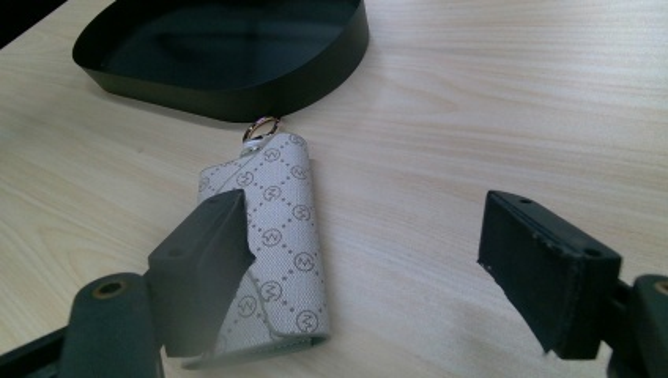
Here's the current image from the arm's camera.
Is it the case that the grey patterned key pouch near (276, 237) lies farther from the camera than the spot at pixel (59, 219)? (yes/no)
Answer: No.
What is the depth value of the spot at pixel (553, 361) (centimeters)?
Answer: About 12 cm from the camera.
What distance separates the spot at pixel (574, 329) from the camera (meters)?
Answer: I'd say 0.07 m.
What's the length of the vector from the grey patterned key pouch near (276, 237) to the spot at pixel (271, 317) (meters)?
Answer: Best guess: 0.03 m.
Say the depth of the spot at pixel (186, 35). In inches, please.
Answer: The camera is 13 in from the spot at pixel (186, 35).
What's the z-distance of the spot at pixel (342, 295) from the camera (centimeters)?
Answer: I'd say 15 cm.
